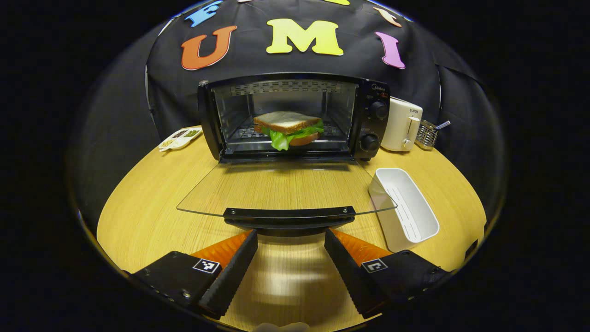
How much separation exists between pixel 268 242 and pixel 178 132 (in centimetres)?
60.3

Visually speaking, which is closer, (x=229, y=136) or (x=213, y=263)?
(x=213, y=263)

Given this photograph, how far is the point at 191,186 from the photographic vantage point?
10.06 inches

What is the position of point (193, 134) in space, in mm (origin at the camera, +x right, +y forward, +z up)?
(-359, 429, 139)

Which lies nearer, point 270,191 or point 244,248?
point 244,248

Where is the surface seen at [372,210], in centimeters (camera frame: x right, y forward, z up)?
(12.4, 19.9, -7.3)

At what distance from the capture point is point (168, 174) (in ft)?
0.940

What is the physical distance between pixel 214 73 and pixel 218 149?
0.527 m

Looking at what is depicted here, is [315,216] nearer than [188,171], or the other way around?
[315,216]

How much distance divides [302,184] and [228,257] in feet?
0.622

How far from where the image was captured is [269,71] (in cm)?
48.3

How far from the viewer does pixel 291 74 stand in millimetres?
182

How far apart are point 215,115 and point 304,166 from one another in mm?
210

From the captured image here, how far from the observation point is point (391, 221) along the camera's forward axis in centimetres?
15.0

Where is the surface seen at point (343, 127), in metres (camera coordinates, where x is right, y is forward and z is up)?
(0.107, 0.291, 0.100)

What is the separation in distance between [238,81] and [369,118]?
0.235 metres

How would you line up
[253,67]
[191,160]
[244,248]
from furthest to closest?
[253,67]
[191,160]
[244,248]

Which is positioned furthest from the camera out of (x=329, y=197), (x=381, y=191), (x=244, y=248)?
(x=329, y=197)

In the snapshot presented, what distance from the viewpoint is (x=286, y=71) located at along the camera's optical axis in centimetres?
48.7

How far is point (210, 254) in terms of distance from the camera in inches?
3.26

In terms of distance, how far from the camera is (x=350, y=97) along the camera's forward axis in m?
0.234

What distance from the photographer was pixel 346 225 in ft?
0.613

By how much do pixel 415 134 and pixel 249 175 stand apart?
0.442 meters
